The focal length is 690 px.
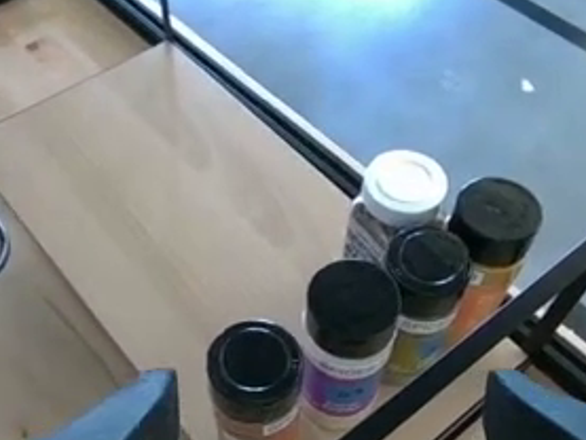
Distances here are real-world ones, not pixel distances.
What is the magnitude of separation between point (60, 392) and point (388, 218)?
25.3cm

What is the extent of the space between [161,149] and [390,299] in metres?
0.27

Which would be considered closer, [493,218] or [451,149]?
[493,218]

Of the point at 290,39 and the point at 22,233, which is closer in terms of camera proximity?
the point at 22,233

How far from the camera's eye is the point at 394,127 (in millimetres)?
1775

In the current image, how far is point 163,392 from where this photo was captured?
0.09m

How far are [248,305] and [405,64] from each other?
1.59 m

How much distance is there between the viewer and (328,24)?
80.54 inches

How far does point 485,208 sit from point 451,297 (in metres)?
0.05

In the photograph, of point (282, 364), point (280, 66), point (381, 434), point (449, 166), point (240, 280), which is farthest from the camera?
point (280, 66)

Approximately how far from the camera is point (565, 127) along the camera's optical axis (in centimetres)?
177.0

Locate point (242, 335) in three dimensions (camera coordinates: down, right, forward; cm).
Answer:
(5.4, -2.4, 31.6)

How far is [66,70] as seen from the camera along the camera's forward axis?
661 mm

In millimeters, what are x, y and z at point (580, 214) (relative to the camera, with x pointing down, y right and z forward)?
(-10, 657, 1591)

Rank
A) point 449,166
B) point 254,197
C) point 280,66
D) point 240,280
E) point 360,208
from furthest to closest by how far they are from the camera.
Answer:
point 280,66
point 449,166
point 254,197
point 240,280
point 360,208

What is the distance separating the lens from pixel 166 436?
91 millimetres

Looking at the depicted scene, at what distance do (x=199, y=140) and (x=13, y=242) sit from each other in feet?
0.55

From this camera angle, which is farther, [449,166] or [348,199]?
[449,166]

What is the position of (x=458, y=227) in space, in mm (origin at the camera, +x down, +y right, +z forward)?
(4, 86, 361)

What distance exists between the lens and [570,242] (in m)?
1.54

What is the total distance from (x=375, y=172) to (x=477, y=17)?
6.006ft

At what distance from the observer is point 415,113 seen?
5.931 feet

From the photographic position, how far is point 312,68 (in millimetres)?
1918
